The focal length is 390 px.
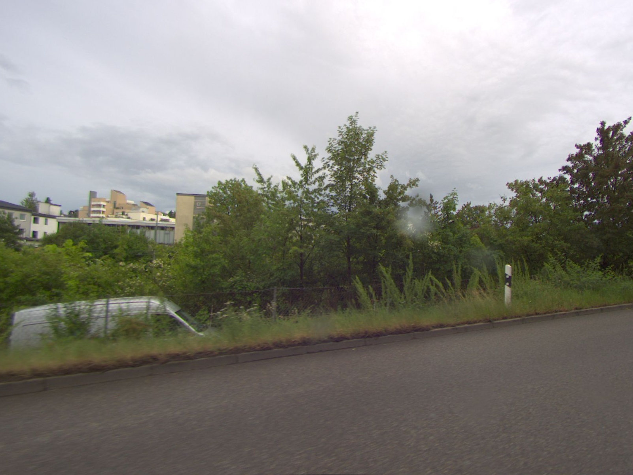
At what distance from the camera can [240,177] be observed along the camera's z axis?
59.3 m

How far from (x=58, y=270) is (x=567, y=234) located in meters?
20.2

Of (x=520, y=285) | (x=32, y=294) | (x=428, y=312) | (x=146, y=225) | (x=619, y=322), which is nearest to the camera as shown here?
(x=428, y=312)

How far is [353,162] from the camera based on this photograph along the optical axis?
15.0 meters

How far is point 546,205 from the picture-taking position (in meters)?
14.2

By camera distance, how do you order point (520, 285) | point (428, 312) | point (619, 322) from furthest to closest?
point (520, 285) → point (619, 322) → point (428, 312)

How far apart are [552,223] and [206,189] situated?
51963 millimetres

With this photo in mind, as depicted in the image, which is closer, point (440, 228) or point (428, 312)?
point (428, 312)

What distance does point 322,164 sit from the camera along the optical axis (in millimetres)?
13981

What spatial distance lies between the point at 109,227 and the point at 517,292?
196 feet

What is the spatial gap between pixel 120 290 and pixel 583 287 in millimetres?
15361

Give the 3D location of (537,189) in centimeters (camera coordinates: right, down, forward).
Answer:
(983, -204, 1696)

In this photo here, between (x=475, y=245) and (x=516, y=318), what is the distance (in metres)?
6.43

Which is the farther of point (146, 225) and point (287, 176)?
point (146, 225)

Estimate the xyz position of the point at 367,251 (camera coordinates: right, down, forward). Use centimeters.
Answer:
(180, 47, 1370)

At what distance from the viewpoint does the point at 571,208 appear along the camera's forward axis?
17468 millimetres

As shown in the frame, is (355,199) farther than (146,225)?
No

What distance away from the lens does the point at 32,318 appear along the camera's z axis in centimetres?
1099

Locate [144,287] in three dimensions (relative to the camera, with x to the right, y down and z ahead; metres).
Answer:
(-7.32, 2.07, 16.87)

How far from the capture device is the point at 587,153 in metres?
16.0

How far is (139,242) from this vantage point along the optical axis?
54184 mm

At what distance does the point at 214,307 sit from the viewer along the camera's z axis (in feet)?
59.4

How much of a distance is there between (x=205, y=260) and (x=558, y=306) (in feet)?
38.3
